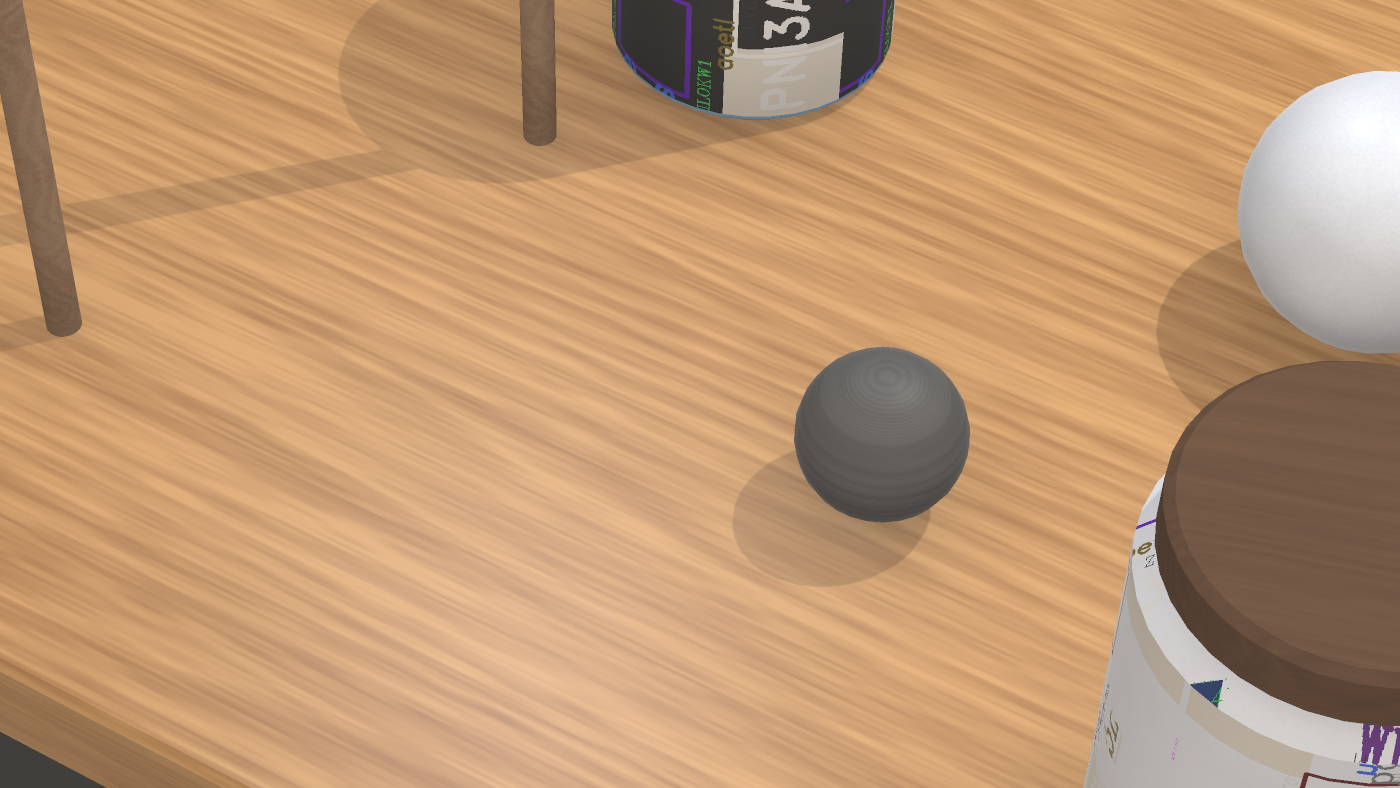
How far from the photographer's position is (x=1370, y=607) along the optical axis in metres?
0.54

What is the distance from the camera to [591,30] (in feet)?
2.71

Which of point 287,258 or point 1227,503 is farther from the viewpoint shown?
point 287,258

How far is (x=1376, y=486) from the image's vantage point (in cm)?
56.1

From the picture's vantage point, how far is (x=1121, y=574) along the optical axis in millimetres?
708

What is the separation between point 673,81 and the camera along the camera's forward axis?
2.614ft

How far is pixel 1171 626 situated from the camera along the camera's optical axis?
0.56 m

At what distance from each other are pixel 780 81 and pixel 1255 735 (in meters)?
0.29

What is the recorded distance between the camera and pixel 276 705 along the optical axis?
0.68 m

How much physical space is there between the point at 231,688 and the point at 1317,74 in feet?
1.09

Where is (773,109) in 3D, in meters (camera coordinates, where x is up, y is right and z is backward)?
(0.073, 0.019, -0.796)

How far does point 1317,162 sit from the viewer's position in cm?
71.4

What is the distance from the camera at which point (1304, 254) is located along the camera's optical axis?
0.72 meters

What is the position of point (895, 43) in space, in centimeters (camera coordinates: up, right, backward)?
(9.3, 5.2, -82.5)

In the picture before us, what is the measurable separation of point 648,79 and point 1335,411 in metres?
0.28

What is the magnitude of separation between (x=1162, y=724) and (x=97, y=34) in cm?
38.1

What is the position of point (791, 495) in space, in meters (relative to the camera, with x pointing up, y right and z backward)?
(-0.023, 0.021, -0.721)

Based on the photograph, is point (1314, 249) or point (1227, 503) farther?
point (1314, 249)

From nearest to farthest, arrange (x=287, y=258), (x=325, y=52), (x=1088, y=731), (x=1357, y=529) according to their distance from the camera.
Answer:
(x=1357, y=529) < (x=1088, y=731) < (x=287, y=258) < (x=325, y=52)

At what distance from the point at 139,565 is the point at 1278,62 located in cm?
32.8

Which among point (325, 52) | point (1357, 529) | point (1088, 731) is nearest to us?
point (1357, 529)

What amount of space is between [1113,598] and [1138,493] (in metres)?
0.03
